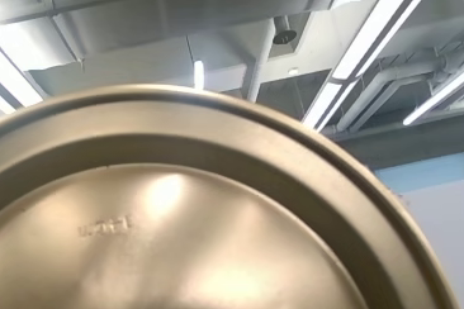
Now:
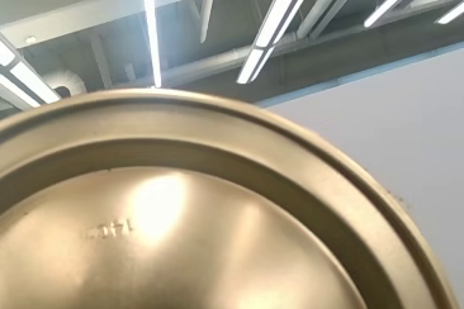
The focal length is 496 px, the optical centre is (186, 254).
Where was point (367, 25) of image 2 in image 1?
[406, 123]
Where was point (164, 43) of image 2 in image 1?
hidden
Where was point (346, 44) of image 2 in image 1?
[385, 140]
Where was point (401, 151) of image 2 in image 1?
[444, 260]
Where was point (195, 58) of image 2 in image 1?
hidden
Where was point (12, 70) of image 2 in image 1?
hidden
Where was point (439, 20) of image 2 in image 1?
out of view
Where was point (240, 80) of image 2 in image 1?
hidden
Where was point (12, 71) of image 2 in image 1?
hidden
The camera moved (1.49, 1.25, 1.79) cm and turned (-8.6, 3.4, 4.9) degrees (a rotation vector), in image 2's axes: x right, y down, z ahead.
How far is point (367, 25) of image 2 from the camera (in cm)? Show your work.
Same point in image 1: (406, 123)
Lens distortion: small
With the camera's turn undone = (406, 123) rotated by (8.6, -3.4, -4.9) degrees = (367, 26)
Shift in y = 26 − 25 = 1 px, too small to triangulate
Estimated depth ≈ 489.9 cm
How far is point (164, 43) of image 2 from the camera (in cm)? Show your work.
Same point in image 1: hidden, so can't triangulate
Estimated depth ≈ 488.5 cm
